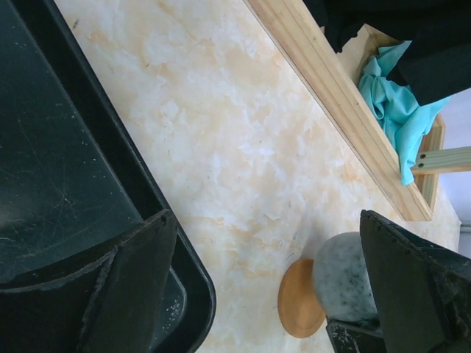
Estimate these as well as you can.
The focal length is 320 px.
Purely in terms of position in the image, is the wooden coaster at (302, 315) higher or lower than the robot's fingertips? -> lower
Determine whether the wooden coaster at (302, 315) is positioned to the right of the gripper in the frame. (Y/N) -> Y
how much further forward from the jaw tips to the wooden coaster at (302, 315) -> ~0.032 m
